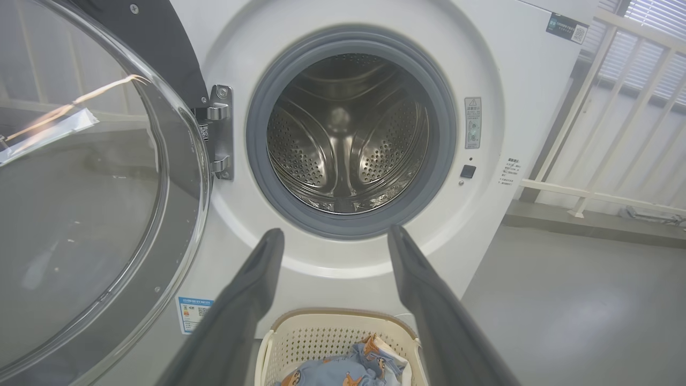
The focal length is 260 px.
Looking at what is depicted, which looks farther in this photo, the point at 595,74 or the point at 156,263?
the point at 595,74

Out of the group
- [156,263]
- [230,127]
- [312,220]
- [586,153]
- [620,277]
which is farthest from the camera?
[586,153]

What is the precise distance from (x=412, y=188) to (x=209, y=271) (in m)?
0.385

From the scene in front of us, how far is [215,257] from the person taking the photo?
454 mm

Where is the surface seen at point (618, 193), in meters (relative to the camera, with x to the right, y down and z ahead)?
(1.512, 0.031, 1.373)

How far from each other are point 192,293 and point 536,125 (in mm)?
655

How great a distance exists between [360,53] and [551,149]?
4.885 feet

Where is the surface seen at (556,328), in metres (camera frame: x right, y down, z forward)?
(0.644, 0.419, 0.761)

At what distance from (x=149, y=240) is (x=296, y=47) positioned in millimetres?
293

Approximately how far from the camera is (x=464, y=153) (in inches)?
16.94

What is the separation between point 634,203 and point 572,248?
57.5cm

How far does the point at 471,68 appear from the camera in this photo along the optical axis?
37.1cm

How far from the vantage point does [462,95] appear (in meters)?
0.389

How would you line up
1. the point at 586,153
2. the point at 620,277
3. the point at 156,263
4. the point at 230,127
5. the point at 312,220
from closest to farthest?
the point at 156,263, the point at 230,127, the point at 312,220, the point at 620,277, the point at 586,153

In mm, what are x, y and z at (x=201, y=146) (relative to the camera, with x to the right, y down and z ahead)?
(-129, -38, 244)

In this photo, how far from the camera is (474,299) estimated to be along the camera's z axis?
0.809 meters

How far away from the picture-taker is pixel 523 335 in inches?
28.36

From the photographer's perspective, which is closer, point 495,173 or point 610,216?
point 495,173

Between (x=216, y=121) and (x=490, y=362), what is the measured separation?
38.4cm

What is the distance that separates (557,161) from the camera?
1.407 m

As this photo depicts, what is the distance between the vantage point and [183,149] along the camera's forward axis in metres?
0.247

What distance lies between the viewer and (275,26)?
333 mm

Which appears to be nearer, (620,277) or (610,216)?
(620,277)
